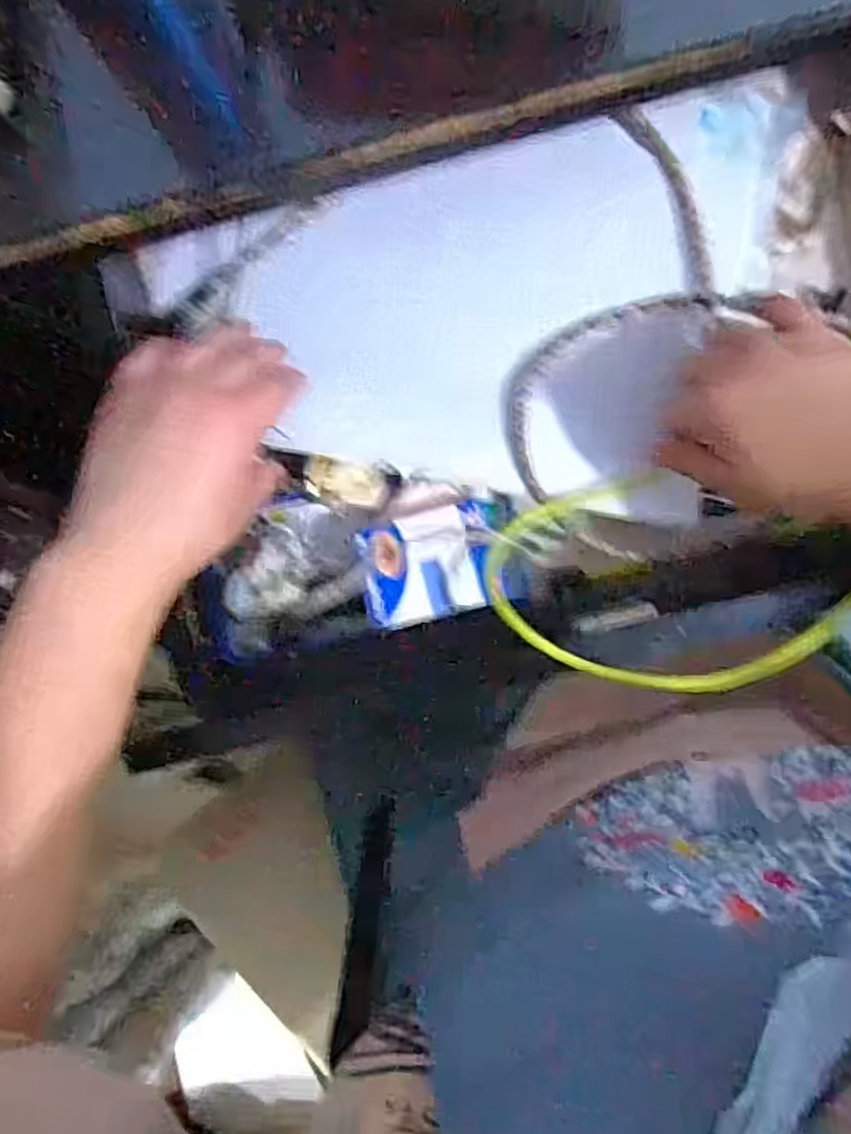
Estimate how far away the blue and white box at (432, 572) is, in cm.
42.8
